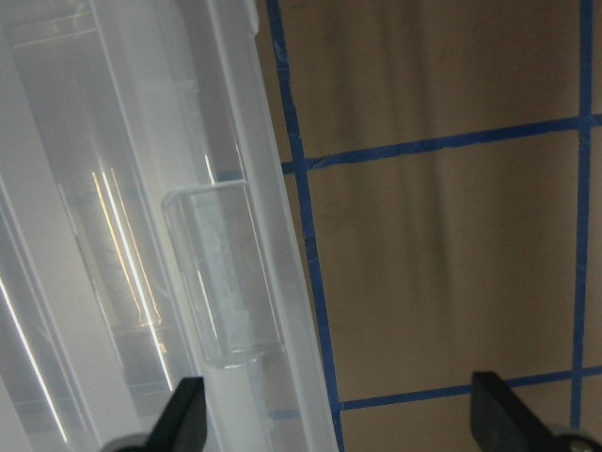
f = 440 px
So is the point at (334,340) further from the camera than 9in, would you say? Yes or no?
Yes.
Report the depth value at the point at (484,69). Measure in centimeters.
About 34.4cm.
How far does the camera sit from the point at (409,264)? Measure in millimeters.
About 390mm.
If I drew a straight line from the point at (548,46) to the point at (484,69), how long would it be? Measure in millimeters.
About 51mm.
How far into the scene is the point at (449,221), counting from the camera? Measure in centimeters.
About 37.9cm.
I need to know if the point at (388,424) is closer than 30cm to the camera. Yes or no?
No.
